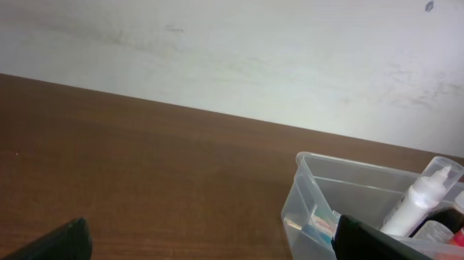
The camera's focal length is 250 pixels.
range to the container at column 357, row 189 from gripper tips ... 330 mm
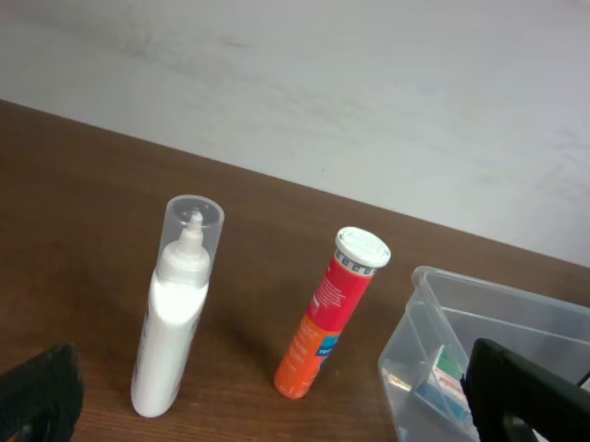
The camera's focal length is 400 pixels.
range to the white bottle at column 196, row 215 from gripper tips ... 119 mm
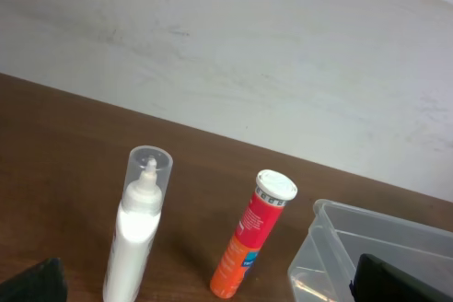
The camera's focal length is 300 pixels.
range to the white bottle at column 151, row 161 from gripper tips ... 118 mm
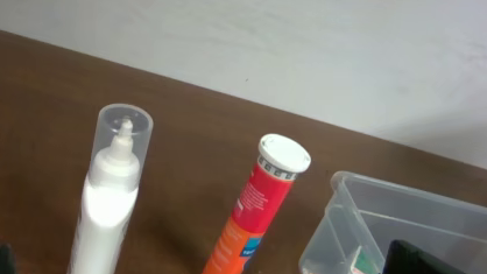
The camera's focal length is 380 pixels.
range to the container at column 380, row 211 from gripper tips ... 281 mm
